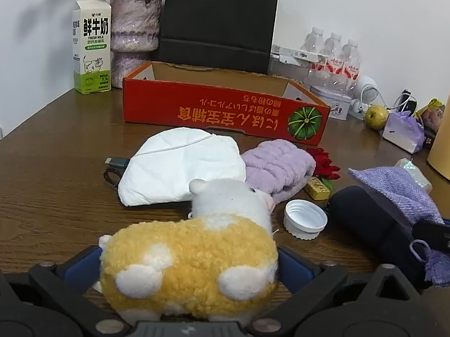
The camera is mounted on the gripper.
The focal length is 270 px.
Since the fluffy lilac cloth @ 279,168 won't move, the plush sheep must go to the right in the image to meet it.
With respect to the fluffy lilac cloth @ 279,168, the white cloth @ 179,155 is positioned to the left in the frame.
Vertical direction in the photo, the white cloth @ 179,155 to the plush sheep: down.
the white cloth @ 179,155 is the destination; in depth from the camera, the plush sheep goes farther
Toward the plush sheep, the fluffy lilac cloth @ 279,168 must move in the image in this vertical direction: down.
